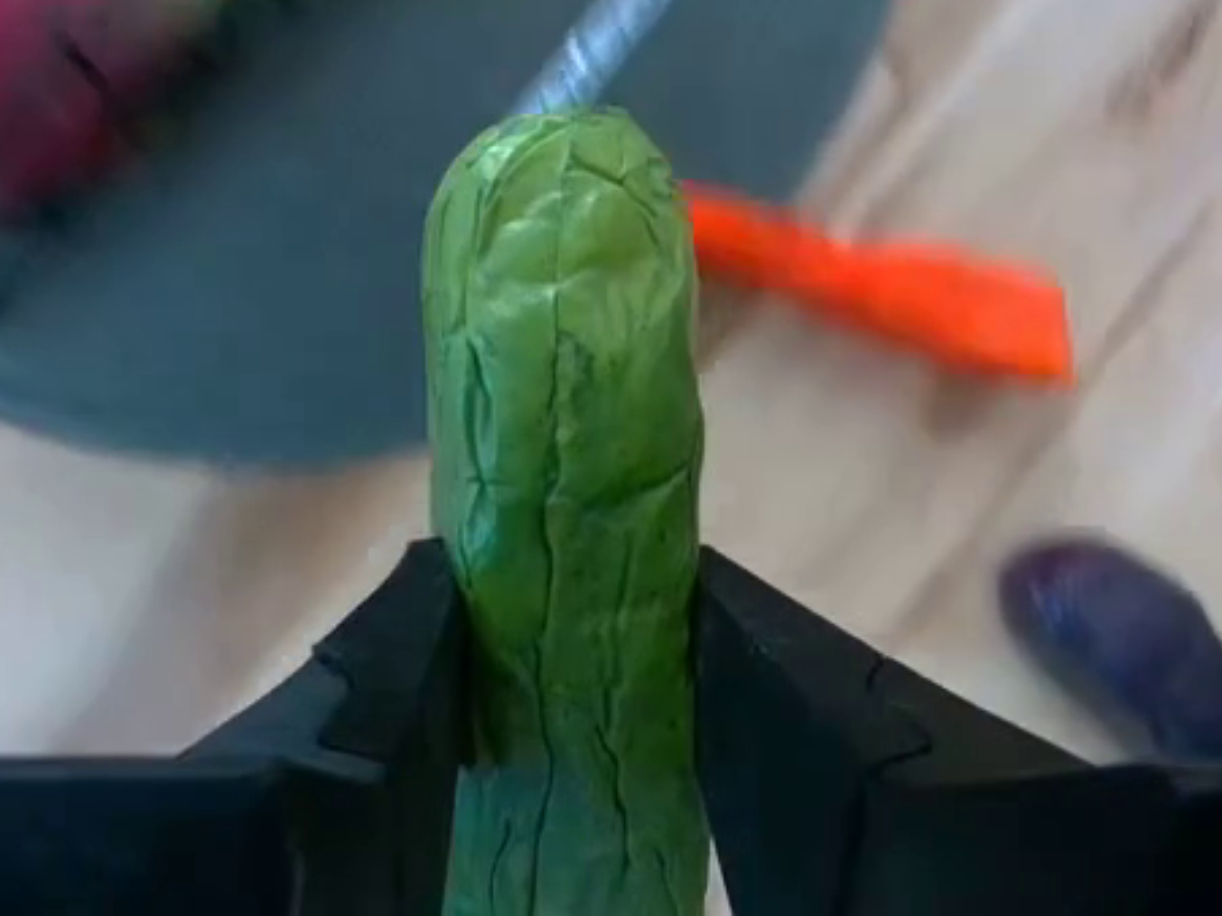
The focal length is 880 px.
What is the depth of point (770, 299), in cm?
25.3
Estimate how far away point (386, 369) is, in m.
0.24
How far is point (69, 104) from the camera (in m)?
0.18
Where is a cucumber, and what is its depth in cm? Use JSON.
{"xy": [562, 277], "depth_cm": 8.6}
